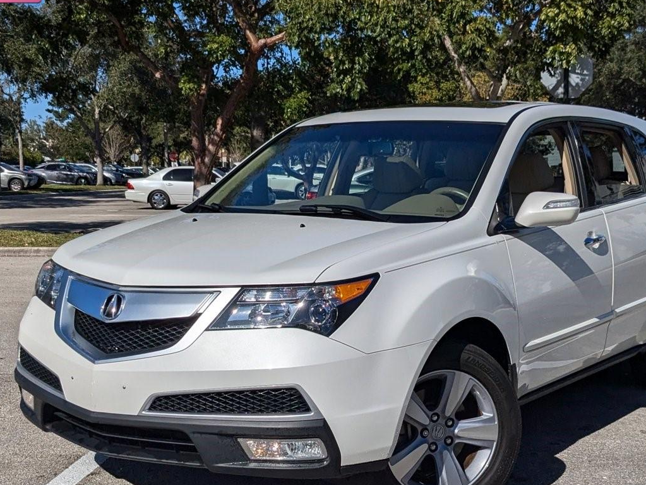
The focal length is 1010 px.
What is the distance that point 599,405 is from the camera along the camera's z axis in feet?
20.4

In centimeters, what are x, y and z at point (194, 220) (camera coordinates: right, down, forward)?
(-63, -11, 502)

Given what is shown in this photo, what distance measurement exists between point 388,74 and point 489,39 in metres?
6.78

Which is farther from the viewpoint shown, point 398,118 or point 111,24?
point 111,24

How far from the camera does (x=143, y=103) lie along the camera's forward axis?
58495 millimetres

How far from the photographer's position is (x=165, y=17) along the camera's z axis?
76.3ft

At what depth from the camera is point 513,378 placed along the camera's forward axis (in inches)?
182

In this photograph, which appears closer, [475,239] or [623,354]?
[475,239]

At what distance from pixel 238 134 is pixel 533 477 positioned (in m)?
73.9

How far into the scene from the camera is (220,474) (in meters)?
4.30

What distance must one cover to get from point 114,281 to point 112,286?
25mm

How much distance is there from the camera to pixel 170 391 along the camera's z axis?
383 cm

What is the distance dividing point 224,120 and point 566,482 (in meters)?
21.7

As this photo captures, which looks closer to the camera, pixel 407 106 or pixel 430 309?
pixel 430 309

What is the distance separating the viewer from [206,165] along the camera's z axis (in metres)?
25.8

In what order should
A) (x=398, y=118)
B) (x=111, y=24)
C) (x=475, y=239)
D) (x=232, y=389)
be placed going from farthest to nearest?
(x=111, y=24), (x=398, y=118), (x=475, y=239), (x=232, y=389)

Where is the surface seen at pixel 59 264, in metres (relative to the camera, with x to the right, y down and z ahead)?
(-1.19, 0.10, 4.62)

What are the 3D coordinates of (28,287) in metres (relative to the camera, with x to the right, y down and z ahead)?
(-3.37, 0.51, 11.72)

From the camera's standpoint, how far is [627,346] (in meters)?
5.84

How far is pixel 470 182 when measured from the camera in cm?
491

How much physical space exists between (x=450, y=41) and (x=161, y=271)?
15278 mm

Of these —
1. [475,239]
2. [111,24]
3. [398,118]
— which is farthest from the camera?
[111,24]

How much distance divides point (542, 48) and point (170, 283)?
14194 mm
